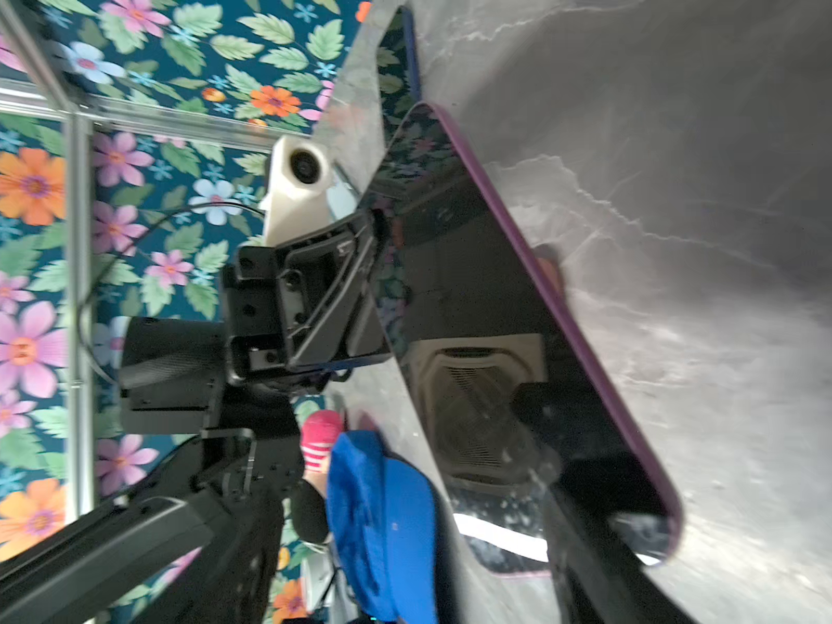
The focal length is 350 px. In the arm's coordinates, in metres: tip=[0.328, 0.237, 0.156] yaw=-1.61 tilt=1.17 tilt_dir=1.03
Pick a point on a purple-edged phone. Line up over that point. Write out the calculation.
Purple-edged phone: pixel (528, 425)
Going straight down, the gripper lands at: (504, 471)
Gap right in the image ≈ 0.009 m
Gap up in the image ≈ 0.016 m
Image right, in the arm's axes = (cos(yaw), sin(yaw)) = (cos(-1.61), sin(-1.61)) = (-0.039, -0.999)
Image up, in the arm's axes = (-sin(yaw), cos(yaw)) = (0.999, -0.039)
Move = gap right × image right + gap up × image up = 0.009 × (-0.039, -0.999) + 0.016 × (0.999, -0.039) = (0.016, -0.010) m
Target = tip + move = (0.328, 0.237) + (0.016, -0.010) = (0.344, 0.227) m
Distance to move = √(0.016² + (-0.010)²) = 0.019 m
Lined up to begin with (within 0.02 m)? 0.019 < 0.02, so yes
